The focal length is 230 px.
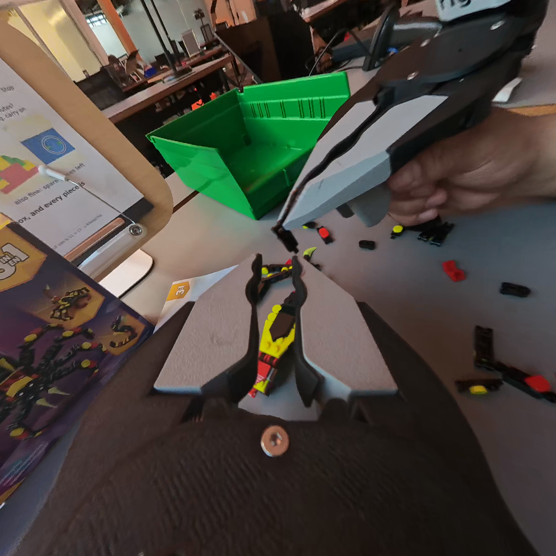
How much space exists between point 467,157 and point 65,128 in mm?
350

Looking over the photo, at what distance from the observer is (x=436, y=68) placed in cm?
12.8

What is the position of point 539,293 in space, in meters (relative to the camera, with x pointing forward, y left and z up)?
(0.162, -0.182, -0.011)

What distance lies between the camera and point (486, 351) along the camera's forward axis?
14.5 cm

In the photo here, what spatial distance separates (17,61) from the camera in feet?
0.71

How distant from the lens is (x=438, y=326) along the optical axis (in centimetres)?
16.7

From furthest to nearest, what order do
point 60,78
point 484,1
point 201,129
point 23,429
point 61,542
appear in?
point 201,129 → point 60,78 → point 23,429 → point 484,1 → point 61,542

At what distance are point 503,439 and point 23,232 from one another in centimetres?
29.8

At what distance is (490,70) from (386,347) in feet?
0.47

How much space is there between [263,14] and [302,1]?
503mm

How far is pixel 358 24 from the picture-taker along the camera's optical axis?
9.624ft

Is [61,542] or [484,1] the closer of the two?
[61,542]

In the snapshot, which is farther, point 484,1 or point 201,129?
point 201,129

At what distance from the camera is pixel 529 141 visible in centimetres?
15.1

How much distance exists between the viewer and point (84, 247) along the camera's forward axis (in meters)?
0.23

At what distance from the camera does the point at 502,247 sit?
0.19 meters

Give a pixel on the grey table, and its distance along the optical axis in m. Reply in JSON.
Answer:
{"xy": [421, 301], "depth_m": 0.183}

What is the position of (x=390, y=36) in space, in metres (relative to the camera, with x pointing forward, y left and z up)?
(0.498, -0.240, 0.515)
